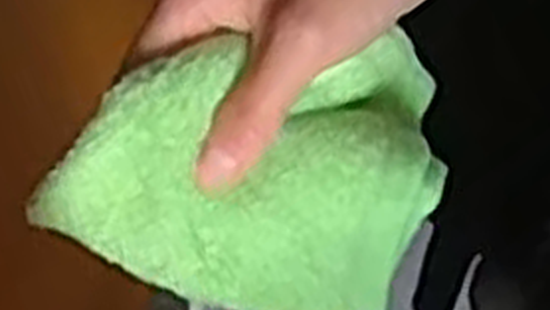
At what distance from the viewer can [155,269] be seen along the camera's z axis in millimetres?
457

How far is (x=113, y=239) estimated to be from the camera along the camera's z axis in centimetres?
45.3

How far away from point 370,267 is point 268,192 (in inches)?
1.74

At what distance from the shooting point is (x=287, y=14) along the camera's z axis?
1.434 ft

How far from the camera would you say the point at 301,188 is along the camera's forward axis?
46.0 cm

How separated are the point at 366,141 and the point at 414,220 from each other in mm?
31

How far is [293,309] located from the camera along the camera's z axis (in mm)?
466

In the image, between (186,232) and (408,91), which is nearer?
(186,232)

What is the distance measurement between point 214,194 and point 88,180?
0.042 meters

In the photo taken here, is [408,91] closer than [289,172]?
No

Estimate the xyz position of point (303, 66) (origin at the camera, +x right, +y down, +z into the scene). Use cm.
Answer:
(0.9, -2.8, 43.9)

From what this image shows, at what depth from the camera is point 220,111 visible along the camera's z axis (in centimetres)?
44.6

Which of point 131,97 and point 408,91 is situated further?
point 408,91

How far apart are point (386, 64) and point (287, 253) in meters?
0.082

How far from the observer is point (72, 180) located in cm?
44.3

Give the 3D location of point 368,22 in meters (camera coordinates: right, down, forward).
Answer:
(0.029, -0.042, 0.443)

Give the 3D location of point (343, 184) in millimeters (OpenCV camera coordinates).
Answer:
(23, 10, 462)

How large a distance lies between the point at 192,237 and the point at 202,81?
0.051 meters

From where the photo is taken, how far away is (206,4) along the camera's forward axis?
1.468 feet

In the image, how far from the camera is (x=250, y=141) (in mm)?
447

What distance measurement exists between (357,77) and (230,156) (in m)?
0.061
